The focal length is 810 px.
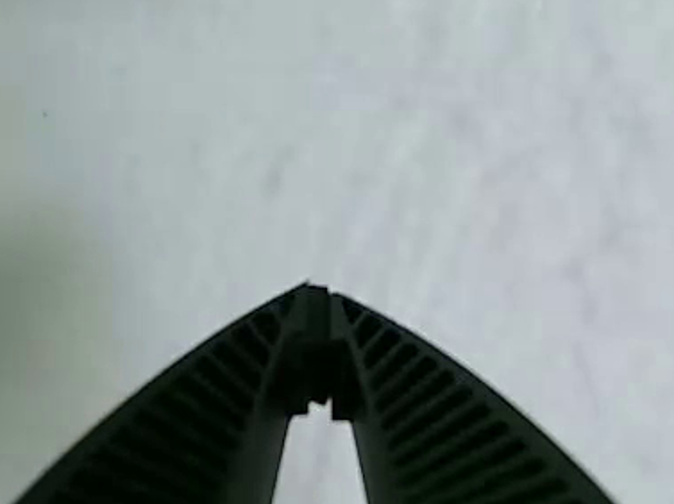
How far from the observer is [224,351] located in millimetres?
114

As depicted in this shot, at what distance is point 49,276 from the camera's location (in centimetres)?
20.0

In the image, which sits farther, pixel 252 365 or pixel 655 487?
pixel 655 487

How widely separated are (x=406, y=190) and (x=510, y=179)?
0.024m

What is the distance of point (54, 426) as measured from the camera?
22.1 cm

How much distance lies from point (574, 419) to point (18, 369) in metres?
0.143

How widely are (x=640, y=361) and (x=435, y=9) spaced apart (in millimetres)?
103

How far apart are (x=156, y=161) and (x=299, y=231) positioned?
36 millimetres

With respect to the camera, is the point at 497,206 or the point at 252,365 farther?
the point at 497,206

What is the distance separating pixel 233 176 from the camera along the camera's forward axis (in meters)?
0.186

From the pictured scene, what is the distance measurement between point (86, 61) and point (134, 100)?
0.013 meters

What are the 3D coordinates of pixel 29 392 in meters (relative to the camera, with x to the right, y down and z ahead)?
(-0.079, 0.036, 0.216)

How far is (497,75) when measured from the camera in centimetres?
17.2

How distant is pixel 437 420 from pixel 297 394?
2.5cm

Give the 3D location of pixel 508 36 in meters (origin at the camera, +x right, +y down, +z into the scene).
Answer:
(0.036, -0.046, 0.168)

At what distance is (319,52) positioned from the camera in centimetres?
17.2

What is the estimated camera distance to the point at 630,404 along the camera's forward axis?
208 mm

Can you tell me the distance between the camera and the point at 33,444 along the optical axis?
0.224m

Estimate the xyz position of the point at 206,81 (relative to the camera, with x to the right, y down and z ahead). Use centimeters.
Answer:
(-2.9, -3.7, 17.6)

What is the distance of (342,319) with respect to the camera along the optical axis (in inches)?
4.88

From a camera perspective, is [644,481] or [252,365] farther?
[644,481]
